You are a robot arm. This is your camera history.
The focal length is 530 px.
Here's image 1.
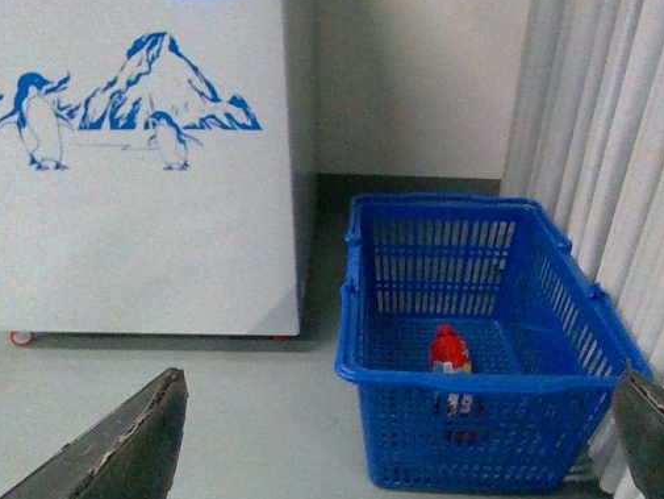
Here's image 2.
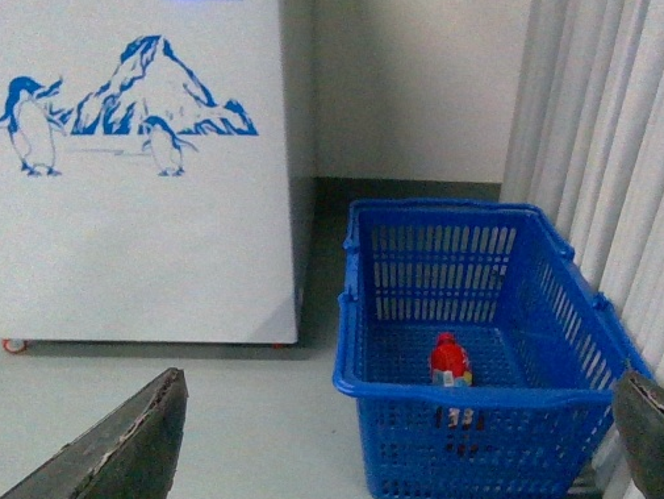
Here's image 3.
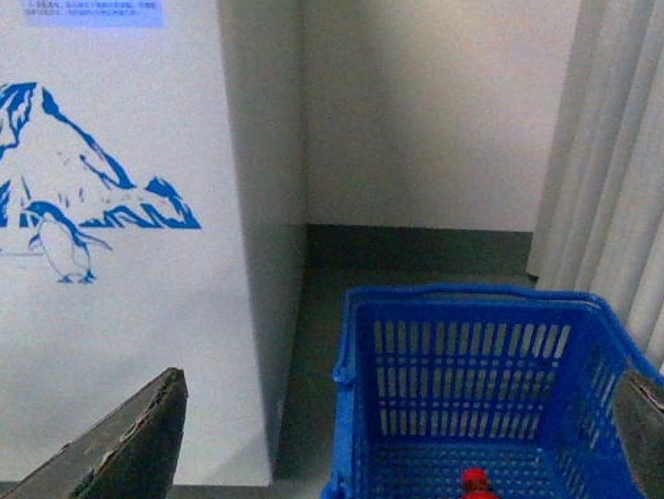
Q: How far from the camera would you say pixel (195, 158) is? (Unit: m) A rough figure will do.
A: 0.42
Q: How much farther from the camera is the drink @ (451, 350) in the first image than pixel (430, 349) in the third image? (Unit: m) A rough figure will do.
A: 0.19
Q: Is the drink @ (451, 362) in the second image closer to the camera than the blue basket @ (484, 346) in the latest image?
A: nope
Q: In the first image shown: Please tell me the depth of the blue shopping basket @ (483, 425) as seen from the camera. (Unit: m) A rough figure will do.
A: 0.62
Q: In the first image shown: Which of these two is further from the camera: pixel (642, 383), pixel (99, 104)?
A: pixel (99, 104)
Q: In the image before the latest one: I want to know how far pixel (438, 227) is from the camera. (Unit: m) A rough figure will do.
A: 0.91
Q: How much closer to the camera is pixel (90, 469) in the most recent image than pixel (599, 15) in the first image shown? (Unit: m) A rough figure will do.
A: 0.63
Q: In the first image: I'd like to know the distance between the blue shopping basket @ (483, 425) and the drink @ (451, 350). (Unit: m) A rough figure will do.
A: 0.23
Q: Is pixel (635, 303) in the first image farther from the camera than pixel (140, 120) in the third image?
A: yep
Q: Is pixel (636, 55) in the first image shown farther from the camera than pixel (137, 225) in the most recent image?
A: yep
